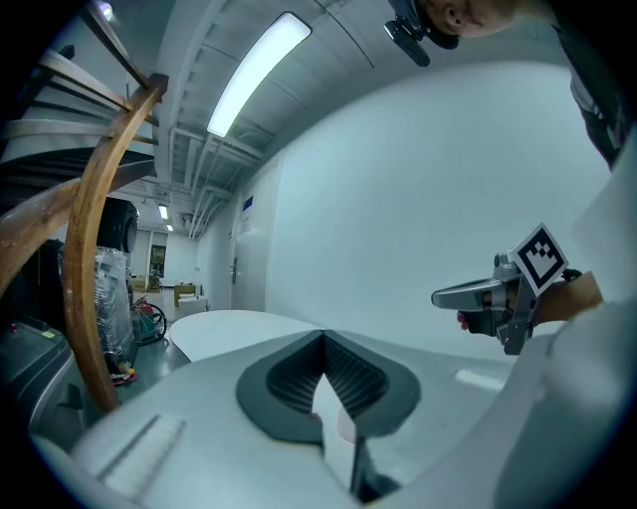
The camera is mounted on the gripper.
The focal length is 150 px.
A string stretched from the spot at (254, 159) to the spot at (352, 220) would measure 1.59m.
The estimated depth of the spot at (431, 259) from the camera is 0.44m.
The spot at (194, 250) sits 3.73m from the camera.
